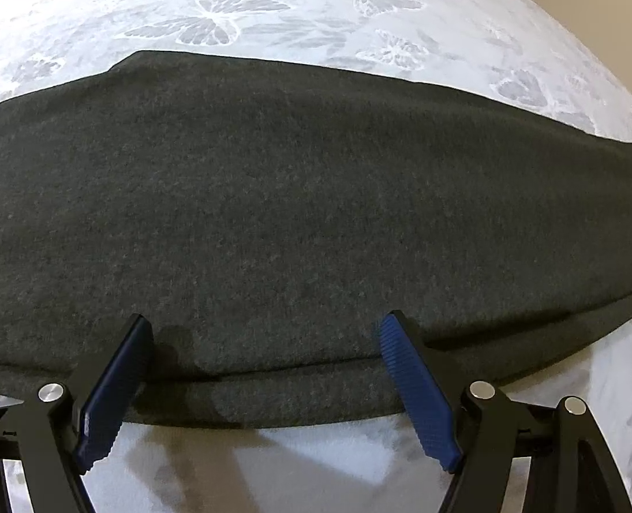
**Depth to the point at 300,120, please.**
About 180 millimetres

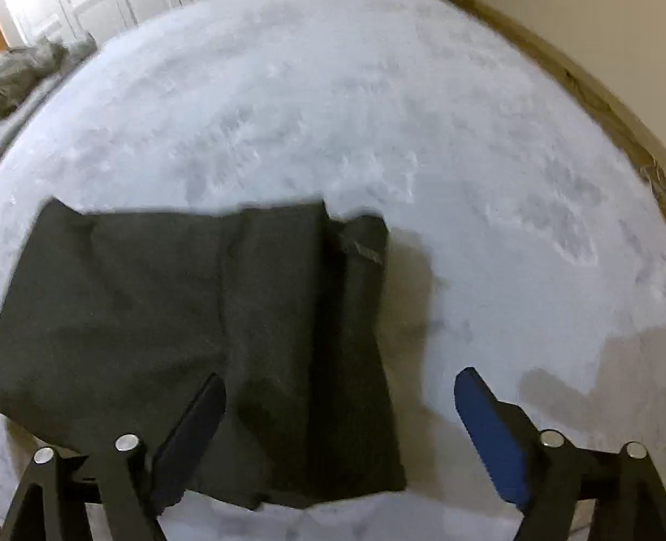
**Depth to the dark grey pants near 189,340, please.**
About 164 millimetres

